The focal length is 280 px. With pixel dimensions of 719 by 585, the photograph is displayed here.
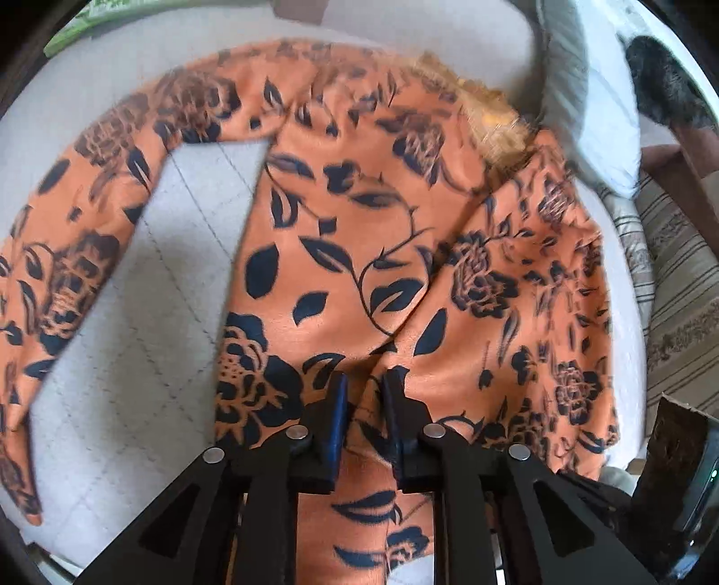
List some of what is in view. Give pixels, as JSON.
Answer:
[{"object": "white pillow", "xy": [584, 113]}, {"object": "orange fleece garment", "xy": [342, 234]}]

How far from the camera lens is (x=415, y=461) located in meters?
0.063

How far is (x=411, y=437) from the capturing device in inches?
2.77
